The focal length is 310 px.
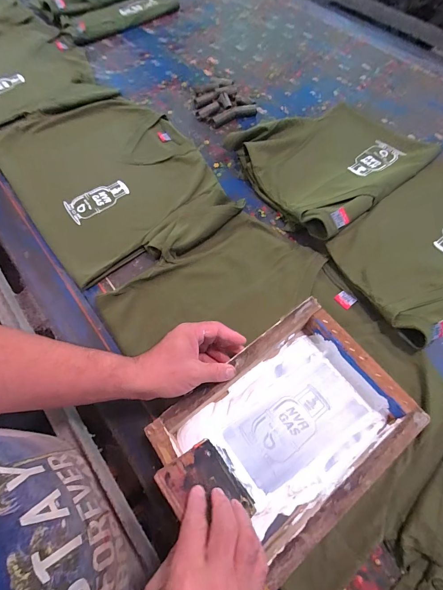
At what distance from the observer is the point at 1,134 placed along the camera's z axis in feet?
2.425

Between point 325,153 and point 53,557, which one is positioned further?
point 325,153

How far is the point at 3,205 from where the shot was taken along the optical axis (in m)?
0.666

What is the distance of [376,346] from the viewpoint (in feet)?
1.582

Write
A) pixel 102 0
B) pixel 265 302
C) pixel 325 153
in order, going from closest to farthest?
pixel 265 302, pixel 325 153, pixel 102 0

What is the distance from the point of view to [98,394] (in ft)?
1.228

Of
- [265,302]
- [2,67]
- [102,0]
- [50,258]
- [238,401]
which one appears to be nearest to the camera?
[238,401]

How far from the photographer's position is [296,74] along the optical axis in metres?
0.829

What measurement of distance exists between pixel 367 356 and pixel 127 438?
360mm

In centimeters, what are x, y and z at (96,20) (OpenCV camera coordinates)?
(-40.7, -89.3, 102.3)

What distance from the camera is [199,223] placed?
1.875ft

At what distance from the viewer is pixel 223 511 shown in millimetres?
300

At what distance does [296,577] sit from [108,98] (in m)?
0.987

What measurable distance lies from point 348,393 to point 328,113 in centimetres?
64.6

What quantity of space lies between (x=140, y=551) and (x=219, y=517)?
147 mm

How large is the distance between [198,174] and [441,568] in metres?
0.722

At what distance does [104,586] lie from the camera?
0.298 meters

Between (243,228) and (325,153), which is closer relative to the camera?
(243,228)

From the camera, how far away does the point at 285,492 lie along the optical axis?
39.5 centimetres

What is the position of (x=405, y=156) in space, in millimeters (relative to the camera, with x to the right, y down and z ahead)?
(391, -294, 662)

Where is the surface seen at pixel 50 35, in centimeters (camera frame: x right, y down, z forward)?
(-52.0, -79.0, 96.0)

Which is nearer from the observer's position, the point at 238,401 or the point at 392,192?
the point at 238,401

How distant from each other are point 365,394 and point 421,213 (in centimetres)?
37.5
